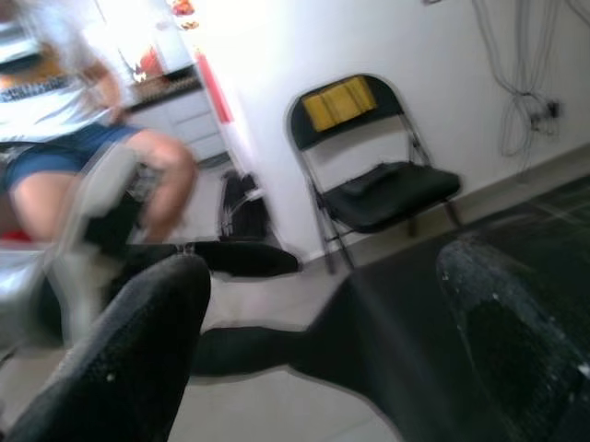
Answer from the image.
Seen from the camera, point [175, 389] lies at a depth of 8 cm.
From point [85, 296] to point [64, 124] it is 102 cm.
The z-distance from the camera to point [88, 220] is 16 cm.
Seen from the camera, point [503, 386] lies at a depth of 7 cm.
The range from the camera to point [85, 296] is 16 cm.
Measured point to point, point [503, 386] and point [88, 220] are 16 cm apart.
